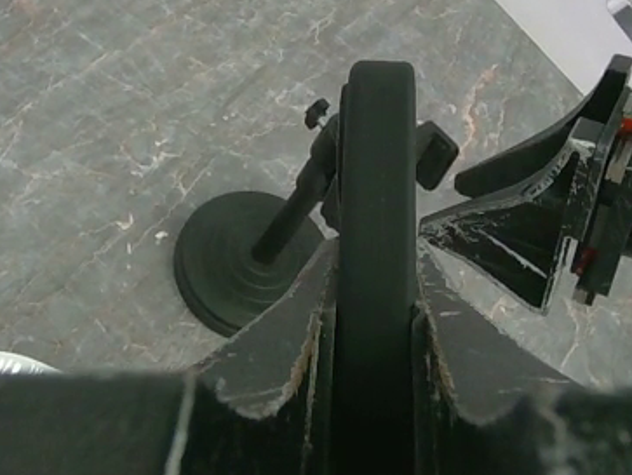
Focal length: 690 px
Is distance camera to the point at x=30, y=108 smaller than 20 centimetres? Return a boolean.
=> False
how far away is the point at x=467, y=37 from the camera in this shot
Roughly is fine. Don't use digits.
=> Seventy-one centimetres
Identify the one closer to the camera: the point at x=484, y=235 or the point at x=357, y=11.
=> The point at x=484, y=235
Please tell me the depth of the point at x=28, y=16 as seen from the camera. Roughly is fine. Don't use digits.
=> Fifty-two centimetres
